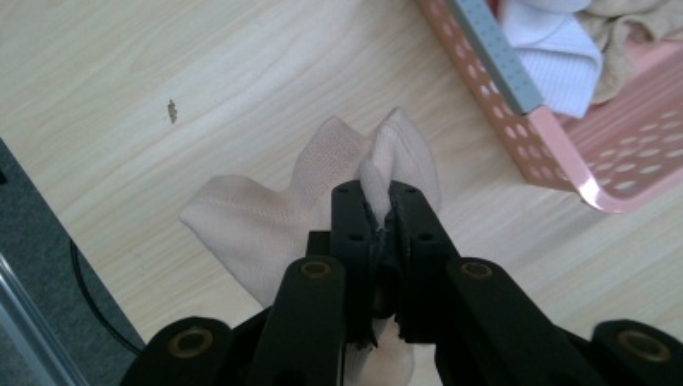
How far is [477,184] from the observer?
0.26 m

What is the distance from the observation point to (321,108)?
0.26 metres

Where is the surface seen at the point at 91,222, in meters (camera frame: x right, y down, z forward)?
(-0.177, 0.021, 0.262)

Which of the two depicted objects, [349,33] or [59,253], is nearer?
[349,33]

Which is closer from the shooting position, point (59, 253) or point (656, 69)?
point (656, 69)

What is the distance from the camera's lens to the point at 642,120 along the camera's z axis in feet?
0.81

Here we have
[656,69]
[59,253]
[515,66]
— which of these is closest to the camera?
[515,66]

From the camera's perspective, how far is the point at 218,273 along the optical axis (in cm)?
26.3

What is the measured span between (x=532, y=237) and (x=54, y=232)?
104.3 centimetres

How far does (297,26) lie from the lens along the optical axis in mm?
253

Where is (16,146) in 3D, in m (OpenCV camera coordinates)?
(-0.228, -0.032, 0.259)

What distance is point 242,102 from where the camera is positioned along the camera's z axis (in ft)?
0.84

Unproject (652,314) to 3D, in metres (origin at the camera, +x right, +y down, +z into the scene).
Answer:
(0.225, 0.088, 0.266)

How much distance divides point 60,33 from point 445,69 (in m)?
0.27

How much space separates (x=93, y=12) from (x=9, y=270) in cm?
96.6

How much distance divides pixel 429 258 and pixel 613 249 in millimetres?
256

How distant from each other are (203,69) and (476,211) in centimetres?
21.3

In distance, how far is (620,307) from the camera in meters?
0.27

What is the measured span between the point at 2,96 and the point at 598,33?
0.40 m

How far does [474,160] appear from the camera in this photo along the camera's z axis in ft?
0.85

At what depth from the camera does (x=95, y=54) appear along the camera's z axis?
25.5cm

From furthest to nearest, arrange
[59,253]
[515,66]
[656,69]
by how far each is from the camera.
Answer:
1. [59,253]
2. [656,69]
3. [515,66]

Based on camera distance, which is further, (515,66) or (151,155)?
(151,155)
